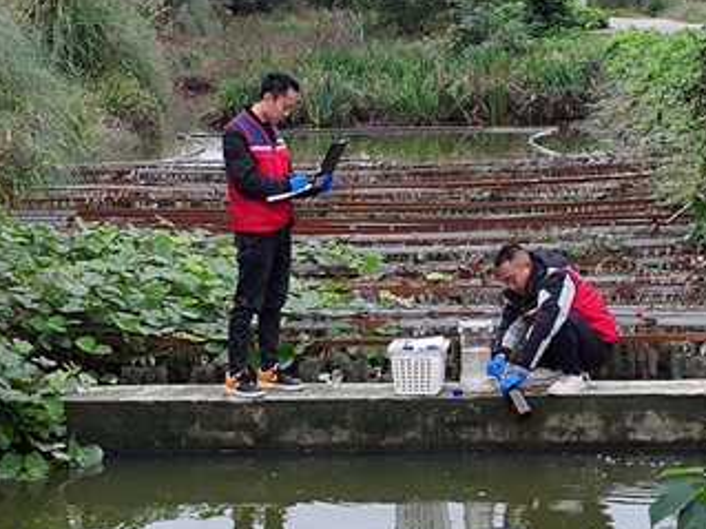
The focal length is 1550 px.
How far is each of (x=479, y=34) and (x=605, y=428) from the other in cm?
2119

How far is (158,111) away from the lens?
772 inches

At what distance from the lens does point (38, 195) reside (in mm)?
12803

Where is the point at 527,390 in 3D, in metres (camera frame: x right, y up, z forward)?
(0.85, -0.61, 7.44)

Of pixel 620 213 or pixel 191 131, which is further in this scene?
pixel 191 131

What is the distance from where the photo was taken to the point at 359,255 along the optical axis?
10.1 m

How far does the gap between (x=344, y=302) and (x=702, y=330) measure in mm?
2029

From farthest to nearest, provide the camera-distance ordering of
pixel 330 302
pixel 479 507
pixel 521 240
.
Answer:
1. pixel 521 240
2. pixel 330 302
3. pixel 479 507

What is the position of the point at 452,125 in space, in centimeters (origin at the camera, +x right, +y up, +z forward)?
(142, 198, 2200)

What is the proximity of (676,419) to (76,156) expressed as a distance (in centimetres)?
818

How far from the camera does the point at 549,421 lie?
7413 millimetres

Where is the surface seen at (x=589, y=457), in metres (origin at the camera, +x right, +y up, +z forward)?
(1.14, -0.93, 7.39)

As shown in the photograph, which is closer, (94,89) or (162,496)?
(162,496)

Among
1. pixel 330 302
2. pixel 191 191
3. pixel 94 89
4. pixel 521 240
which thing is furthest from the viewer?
pixel 94 89

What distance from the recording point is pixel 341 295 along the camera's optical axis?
9.00m

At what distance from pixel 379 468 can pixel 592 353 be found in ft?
3.89

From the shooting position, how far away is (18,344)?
7528mm

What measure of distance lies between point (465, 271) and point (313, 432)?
243 centimetres

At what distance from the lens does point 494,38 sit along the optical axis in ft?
88.2

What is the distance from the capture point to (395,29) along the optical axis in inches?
1344

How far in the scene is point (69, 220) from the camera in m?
11.6

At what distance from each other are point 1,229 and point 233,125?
5.50ft

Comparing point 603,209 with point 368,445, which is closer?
point 368,445
